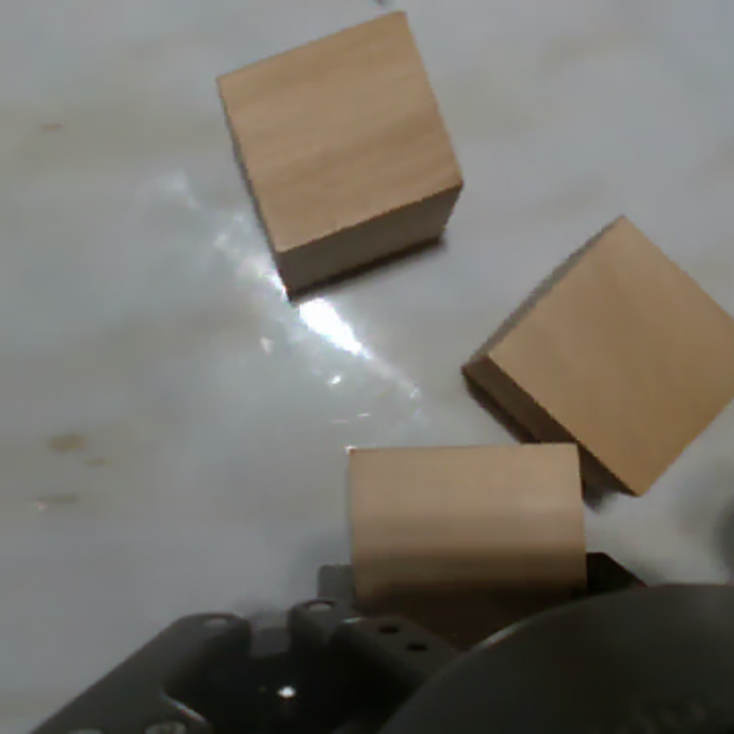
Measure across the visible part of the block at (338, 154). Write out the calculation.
Physical span ≈ 5.0 cm
Endpoints: (250, 186), (440, 118)
Span in the image = √((440 - 250)² + (186 - 118)²) = 202 px
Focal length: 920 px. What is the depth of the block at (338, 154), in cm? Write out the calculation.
Distance from the camera = focal length · physical span / span in the image = 920 · 5.0 / 202 = 22.8 cm
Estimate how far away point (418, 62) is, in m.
0.232
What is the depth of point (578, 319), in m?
0.225
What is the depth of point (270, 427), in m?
0.274
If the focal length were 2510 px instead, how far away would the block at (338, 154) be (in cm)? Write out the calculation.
Distance from the camera = focal length · physical span / span in the image = 2510 · 5.0 / 202 = 62.1 cm
